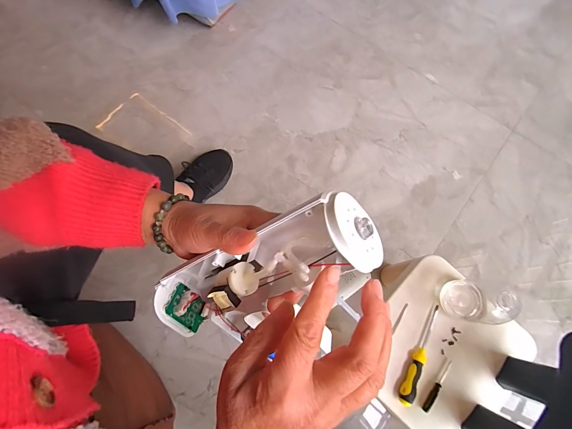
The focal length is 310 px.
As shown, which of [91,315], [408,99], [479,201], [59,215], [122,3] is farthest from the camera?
[122,3]

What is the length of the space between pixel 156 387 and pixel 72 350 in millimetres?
301

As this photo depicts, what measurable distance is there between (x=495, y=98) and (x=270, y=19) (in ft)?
2.384

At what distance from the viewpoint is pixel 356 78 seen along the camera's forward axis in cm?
94.2

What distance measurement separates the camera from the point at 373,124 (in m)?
0.886

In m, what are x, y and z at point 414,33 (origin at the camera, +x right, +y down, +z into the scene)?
(0.408, -0.574, 0.991)

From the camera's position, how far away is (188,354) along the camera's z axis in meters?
0.712

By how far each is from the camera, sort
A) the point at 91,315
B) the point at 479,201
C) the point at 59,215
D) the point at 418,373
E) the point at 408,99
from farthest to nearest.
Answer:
1. the point at 408,99
2. the point at 479,201
3. the point at 418,373
4. the point at 91,315
5. the point at 59,215

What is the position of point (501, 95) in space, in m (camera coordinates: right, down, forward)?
(0.638, -0.352, 0.925)

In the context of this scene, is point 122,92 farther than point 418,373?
Yes

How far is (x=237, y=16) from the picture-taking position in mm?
983

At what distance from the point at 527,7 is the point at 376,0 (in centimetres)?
50.2

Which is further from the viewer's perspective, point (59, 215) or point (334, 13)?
point (334, 13)

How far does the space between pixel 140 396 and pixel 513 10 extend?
1497 mm

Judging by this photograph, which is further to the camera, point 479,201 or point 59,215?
point 479,201

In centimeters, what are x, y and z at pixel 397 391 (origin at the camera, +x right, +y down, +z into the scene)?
(17.3, 27.6, 48.6)

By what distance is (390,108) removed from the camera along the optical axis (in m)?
0.902

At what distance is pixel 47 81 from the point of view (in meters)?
0.914

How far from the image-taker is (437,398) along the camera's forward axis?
490 millimetres

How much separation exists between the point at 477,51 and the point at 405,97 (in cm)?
30.3

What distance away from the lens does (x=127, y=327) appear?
2.394ft

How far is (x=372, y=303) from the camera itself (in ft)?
0.633

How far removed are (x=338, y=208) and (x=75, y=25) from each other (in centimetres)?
121.7
